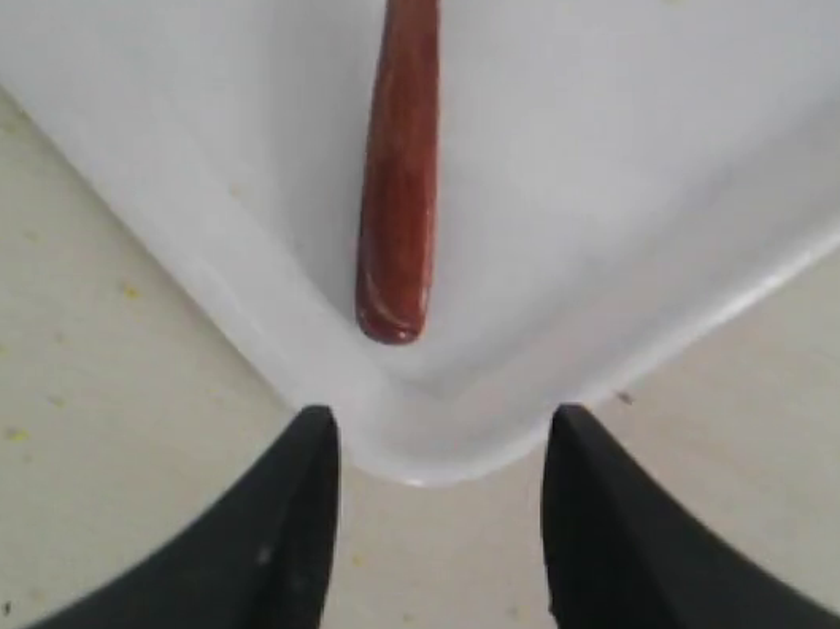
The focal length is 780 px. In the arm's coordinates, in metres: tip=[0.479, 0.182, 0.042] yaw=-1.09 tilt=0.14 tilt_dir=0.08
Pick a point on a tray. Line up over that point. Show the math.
Tray: pixel (696, 96)
Spot straight below the gripper: (432, 352)
Offset right in the picture ~ 0.051 m
Offset up in the picture ~ 0.055 m
Picture right, in the arm's axes = (cos(yaw), sin(yaw)) = (cos(-1.09), sin(-1.09)) = (0.462, -0.887)
Picture up, in the arm's axes = (-sin(yaw), cos(yaw)) = (0.887, 0.462)
Move = offset right * picture right + offset up * picture up = 0.051 * (0.462, -0.887) + 0.055 * (0.887, 0.462) = (0.072, -0.020) m
Goal = tip + move = (0.479, 0.182) + (0.072, -0.020) = (0.551, 0.162) m
Length of the move = sqrt(0.072**2 + (-0.020)**2) = 0.075 m
Lined up before moving (within 0.02 m)? 0.075 >= 0.02, so no
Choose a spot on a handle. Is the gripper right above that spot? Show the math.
Handle: pixel (399, 185)
Spot straight below the gripper: (432, 352)
Offset right in the picture ~ -0.008 m
Offset up in the picture ~ 0.037 m
Picture right, in the arm's axes = (cos(yaw), sin(yaw)) = (cos(-1.09), sin(-1.09)) = (0.462, -0.887)
Picture up, in the arm's axes = (-sin(yaw), cos(yaw)) = (0.887, 0.462)
Move = offset right * picture right + offset up * picture up = -0.008 * (0.462, -0.887) + 0.037 * (0.887, 0.462) = (0.029, 0.024) m
Goal = tip + move = (0.479, 0.182) + (0.029, 0.024) = (0.508, 0.206) m
Length of the move = sqrt(0.029**2 + 0.024**2) = 0.038 m
Lined up (within 0.02 m)? 0.038 >= 0.02, so no
